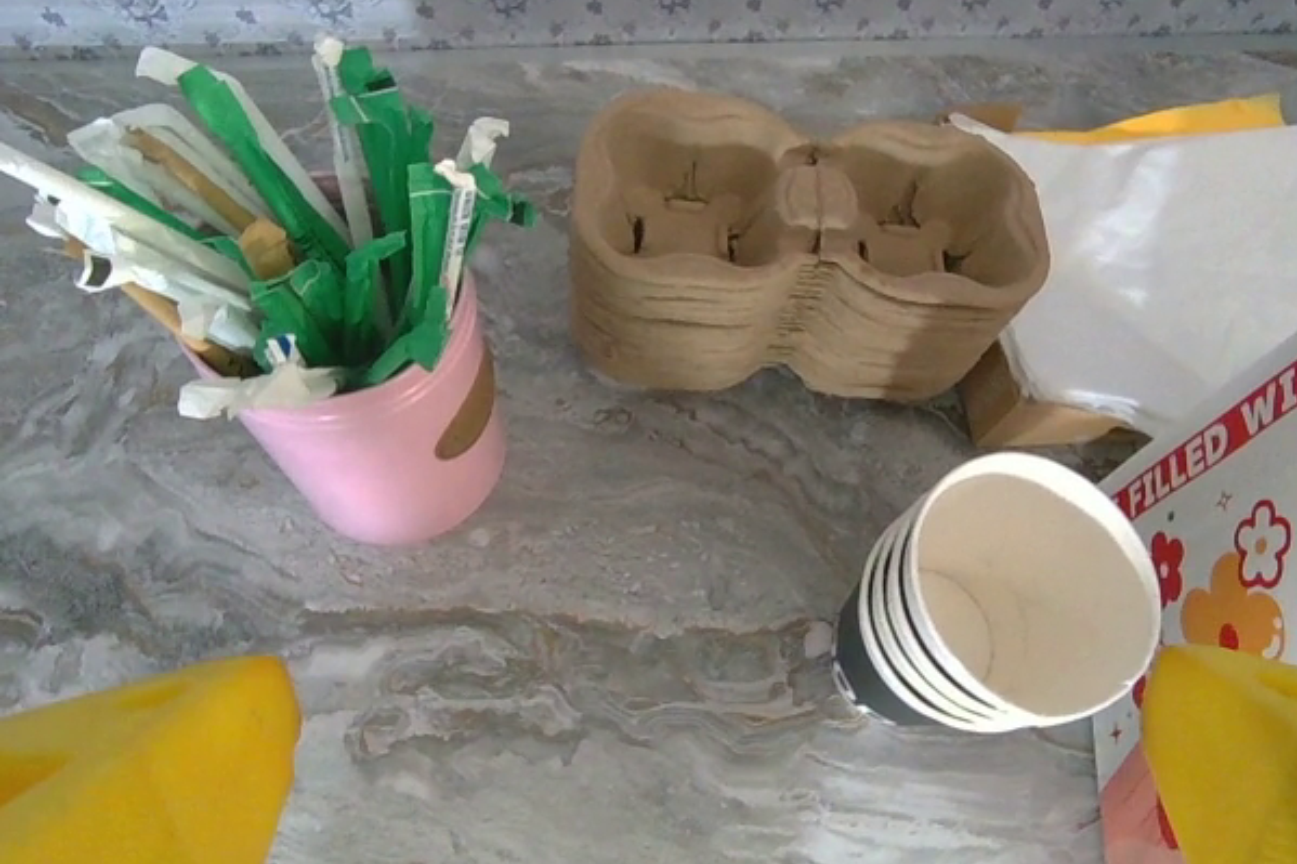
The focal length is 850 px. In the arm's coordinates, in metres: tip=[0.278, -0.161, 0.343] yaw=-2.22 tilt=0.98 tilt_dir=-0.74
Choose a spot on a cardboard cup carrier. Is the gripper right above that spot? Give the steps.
Cardboard cup carrier: at (802, 250)
Going straight down, the gripper lands at: (620, 832)
Gap right in the image ~ 0.064 m
Gap up in the image ~ 0.223 m
Image right, in the arm's axes = (cos(yaw), sin(yaw)) = (cos(-2.22), sin(-2.22)) = (-0.605, -0.797)
Image up, in the arm's axes = (-sin(yaw), cos(yaw)) = (0.797, -0.605)
Move = gap right * image right + gap up * image up = 0.064 * (-0.605, -0.797) + 0.223 * (0.797, -0.605) = (0.139, -0.186) m
New position = tip + move = (0.278, -0.161) + (0.139, -0.186) = (0.417, -0.347) m
Distance to move = sqrt(0.139**2 + (-0.186)**2) = 0.232 m
Lined up (within 0.02 m)? 0.232 >= 0.02, so no
